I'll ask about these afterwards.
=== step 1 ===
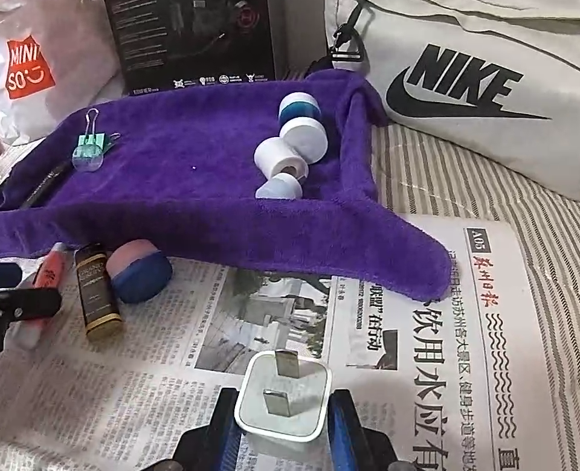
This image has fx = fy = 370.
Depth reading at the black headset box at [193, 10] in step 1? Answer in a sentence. I'd say 38.1 cm.
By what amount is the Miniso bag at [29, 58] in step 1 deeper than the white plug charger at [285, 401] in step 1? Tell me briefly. Close to 24.4 cm.
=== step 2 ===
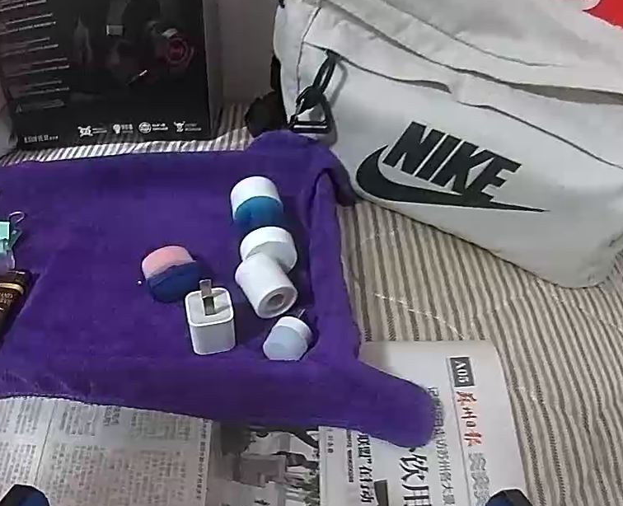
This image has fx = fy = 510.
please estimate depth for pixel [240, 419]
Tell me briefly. Somewhere near 26.7 cm.
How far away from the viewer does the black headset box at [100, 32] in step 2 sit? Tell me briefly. About 40.0 cm from the camera.
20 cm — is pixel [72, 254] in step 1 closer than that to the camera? no
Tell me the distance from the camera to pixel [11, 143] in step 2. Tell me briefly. Depth: 46.9 cm.
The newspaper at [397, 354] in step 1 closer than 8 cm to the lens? no
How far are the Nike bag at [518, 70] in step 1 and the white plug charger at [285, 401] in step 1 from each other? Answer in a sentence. I'd say 28.6 cm.
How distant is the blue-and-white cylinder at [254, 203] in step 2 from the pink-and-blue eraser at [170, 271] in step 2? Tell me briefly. Approximately 7.6 cm.
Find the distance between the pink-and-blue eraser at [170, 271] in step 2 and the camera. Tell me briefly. Close to 32.1 cm.
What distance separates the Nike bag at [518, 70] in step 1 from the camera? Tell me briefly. Approximately 22.9 cm.
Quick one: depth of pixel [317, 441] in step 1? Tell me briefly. Close to 9.8 cm.
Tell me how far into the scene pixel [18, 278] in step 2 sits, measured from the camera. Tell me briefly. 32.4 cm or so.
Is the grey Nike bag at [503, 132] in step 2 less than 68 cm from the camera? yes
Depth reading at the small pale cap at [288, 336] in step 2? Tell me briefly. 28.6 cm.
